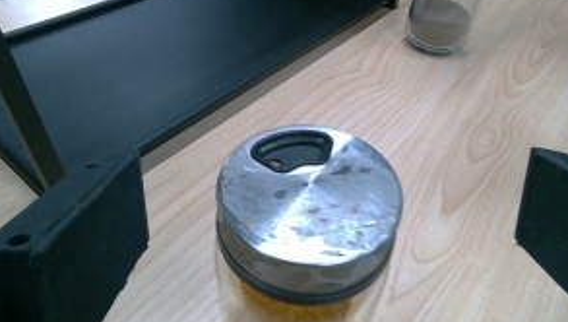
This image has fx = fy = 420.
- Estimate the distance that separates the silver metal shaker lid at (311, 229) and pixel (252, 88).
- 25.1 centimetres.
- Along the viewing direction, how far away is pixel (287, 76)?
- 37.3 centimetres.
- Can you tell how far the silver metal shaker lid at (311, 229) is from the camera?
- 12.1 centimetres.
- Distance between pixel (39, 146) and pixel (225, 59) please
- 19.8 centimetres.
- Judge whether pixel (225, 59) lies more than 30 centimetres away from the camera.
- Yep.
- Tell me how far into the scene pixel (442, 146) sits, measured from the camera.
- 31.9 centimetres.
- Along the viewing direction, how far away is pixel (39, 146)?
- 19.7 centimetres.
